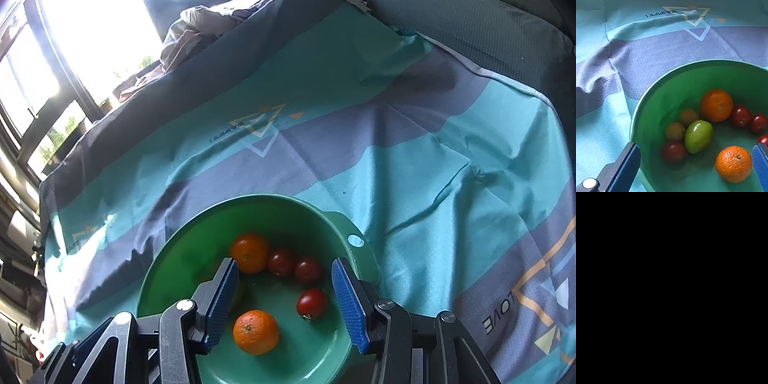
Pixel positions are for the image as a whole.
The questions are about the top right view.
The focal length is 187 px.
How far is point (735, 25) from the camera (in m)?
0.47
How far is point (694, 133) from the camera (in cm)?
21.5
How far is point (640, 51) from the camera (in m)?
0.35
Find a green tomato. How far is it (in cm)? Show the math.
Position in the image: (698, 136)
Edge pixels: (694, 154), (702, 120)
Size in pixels = sqrt((702 - 694)**2 + (154 - 120)**2) = 35 px
True size ~ 4.2 cm
Depth = focal length * true size / size in pixels = 187 * 4.2 / 35 = 22.4 cm
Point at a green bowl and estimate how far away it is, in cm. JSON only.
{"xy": [649, 105], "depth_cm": 19.4}
